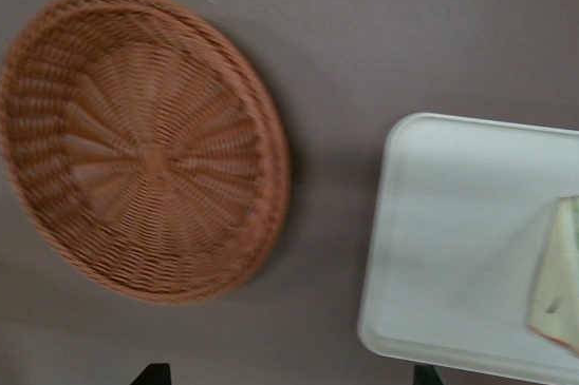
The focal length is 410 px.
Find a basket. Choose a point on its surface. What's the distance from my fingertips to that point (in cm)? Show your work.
Where the fingertips would meet: pixel (295, 368), depth ≈ 16.3 cm
Basket: pixel (144, 149), depth ≈ 42.3 cm
Ahead = object depth - fingertip depth = 42.3 - 16.3 = 26.0 cm
Right of the fingertips ≈ -17.7 cm
Down from the fingertips ≈ -14.4 cm
Straight-line distance = √(ahead² + right² + down²) = √(26.0² + (-17.7)² + (-14.4)²) = 34.6 cm
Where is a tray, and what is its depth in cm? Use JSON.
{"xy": [481, 190], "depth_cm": 39.0}
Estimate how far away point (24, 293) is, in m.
0.537
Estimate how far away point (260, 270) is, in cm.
46.3
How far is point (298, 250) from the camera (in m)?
0.447
